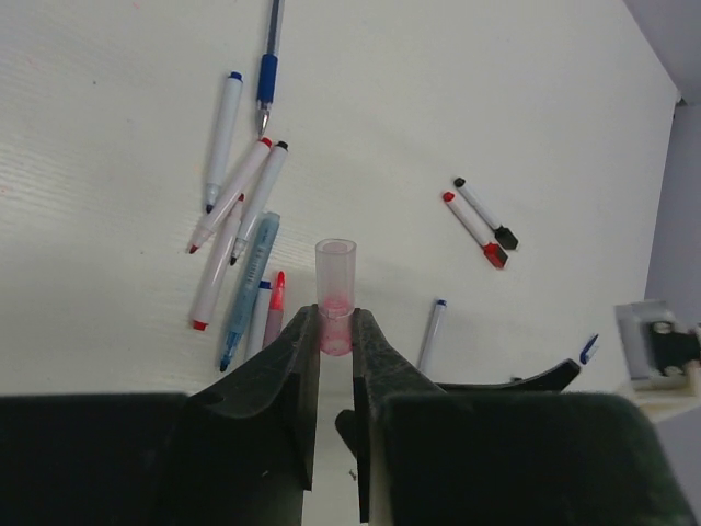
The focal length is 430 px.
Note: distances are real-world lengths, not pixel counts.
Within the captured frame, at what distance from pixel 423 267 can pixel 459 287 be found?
0.053 metres

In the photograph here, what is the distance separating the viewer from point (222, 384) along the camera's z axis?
8.3cm

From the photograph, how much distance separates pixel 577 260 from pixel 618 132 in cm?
20.5

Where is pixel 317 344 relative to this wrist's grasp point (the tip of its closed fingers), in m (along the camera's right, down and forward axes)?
(-0.005, 0.007, -0.020)

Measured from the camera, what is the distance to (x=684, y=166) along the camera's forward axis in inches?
29.31

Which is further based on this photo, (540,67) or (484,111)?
(540,67)

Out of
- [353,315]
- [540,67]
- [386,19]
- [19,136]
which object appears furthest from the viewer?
[540,67]

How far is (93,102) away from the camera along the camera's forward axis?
222 millimetres

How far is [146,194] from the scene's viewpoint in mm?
240

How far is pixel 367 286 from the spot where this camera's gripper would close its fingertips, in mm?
191

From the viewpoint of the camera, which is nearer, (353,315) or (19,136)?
(353,315)

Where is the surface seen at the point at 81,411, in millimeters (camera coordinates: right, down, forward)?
(-21, 11, 33)

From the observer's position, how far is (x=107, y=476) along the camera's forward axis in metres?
0.030

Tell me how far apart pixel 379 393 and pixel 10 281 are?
0.708ft

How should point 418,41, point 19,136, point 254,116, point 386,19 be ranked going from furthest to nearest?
1. point 418,41
2. point 386,19
3. point 254,116
4. point 19,136

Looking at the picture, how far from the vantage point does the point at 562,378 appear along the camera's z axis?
0.873ft

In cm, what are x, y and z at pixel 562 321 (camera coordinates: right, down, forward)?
(25.8, 6.5, 52.6)

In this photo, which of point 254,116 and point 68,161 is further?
point 254,116

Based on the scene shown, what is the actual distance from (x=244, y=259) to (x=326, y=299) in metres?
0.152

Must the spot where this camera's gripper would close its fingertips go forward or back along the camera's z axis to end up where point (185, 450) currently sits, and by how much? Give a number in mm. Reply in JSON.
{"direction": "back", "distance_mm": 110}

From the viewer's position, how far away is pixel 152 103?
0.786 ft

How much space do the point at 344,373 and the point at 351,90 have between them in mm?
214

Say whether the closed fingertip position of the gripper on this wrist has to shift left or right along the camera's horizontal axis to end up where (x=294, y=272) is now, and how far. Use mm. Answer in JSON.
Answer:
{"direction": "left", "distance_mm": 36}

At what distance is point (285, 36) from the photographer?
28.6cm

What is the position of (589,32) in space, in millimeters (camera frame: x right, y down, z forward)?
(295, -296, 529)

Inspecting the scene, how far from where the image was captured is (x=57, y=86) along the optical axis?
0.213 metres

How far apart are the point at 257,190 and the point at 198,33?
9.7 centimetres
